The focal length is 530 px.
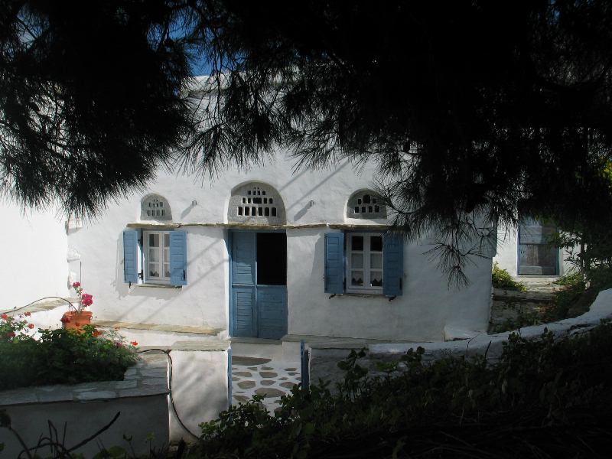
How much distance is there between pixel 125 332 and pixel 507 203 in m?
7.68

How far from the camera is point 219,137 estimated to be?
3.12 m

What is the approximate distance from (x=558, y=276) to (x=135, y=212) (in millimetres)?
10307

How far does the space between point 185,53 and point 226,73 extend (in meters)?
0.26

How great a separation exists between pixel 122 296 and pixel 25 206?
702 cm

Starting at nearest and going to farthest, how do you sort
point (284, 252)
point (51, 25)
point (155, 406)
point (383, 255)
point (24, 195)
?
point (51, 25) → point (24, 195) → point (155, 406) → point (383, 255) → point (284, 252)

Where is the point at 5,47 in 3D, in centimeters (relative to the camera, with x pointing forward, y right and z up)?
(257, -147, 89)

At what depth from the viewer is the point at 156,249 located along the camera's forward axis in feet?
32.3

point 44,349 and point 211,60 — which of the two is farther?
point 44,349

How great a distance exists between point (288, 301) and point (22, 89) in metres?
6.66

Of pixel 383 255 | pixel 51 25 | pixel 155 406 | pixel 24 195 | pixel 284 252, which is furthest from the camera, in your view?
pixel 284 252

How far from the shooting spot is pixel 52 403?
167 inches

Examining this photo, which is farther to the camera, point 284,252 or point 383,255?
point 284,252

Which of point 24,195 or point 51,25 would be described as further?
point 24,195

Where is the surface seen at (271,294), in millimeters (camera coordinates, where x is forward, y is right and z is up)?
(9297, -616, -1158)

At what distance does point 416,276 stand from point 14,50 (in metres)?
6.72

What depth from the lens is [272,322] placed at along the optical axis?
367 inches

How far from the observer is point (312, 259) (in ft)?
28.7

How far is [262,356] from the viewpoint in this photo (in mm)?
8703

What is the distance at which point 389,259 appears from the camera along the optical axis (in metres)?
8.30

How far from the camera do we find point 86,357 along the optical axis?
475 centimetres

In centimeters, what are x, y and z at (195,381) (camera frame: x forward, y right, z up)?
(547, -115, -158)

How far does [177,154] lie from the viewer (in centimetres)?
368
